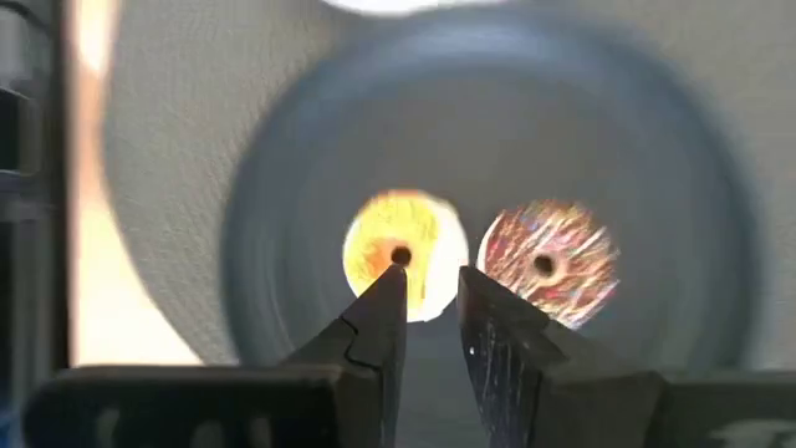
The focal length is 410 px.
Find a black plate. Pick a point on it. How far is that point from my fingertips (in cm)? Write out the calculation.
Where the fingertips would meet: pixel (437, 293), depth ≈ 10.9 cm
Black plate: pixel (493, 107), depth ≈ 16.8 cm
Ahead = object depth − fingertip depth = 16.8 − 10.9 = 5.9 cm
Right of the fingertips ≈ 2.9 cm
Down from the fingertips ≈ -6.7 cm
Total distance = √(ahead² + right² + down²) = √(5.9² + 2.9² + (-6.7)²) = 9.4 cm
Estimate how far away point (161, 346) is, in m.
0.20
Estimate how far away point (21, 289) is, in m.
0.21
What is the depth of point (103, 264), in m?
0.21
